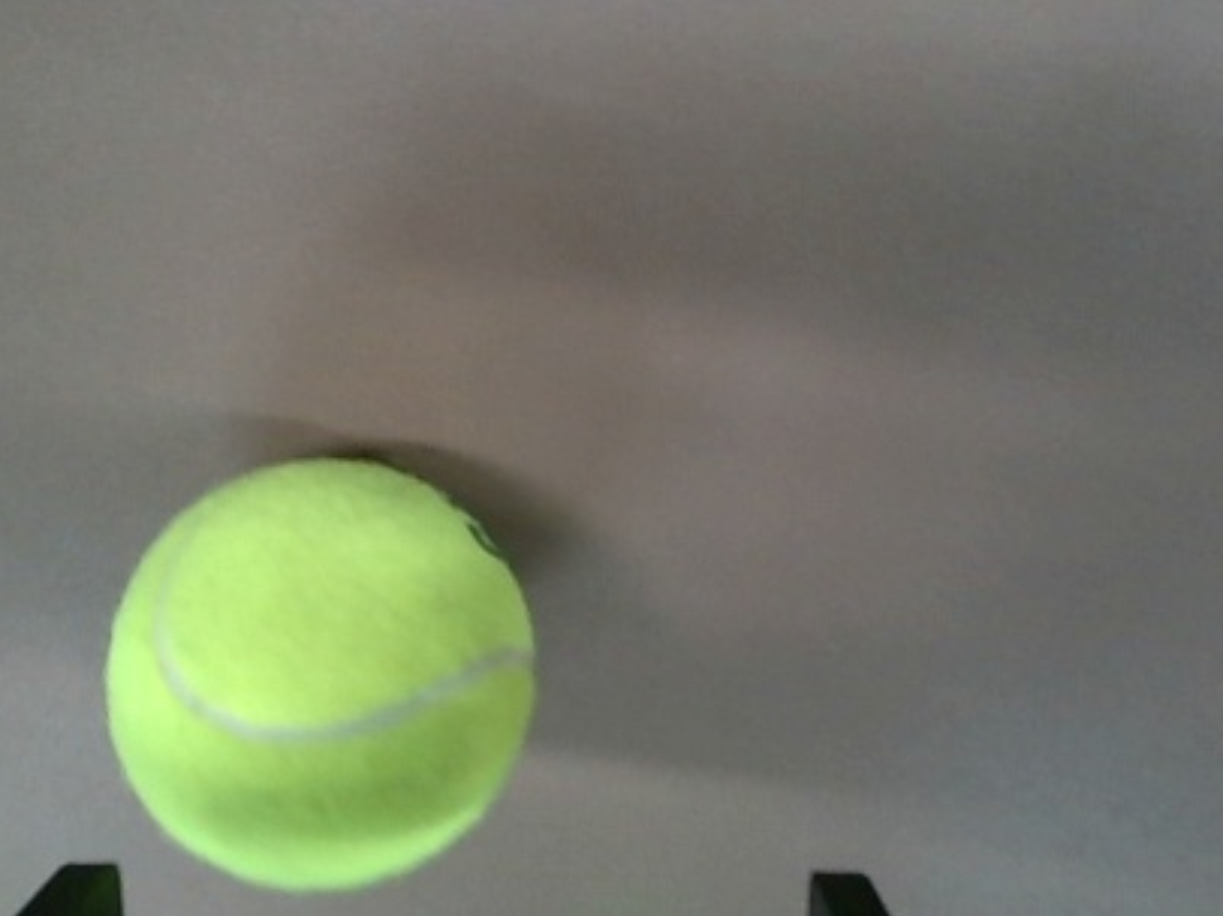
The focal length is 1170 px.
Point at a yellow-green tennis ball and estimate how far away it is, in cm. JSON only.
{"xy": [323, 673], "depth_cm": 14.9}
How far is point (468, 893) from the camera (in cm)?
25.8
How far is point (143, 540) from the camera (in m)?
0.207
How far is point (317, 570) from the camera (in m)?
0.154
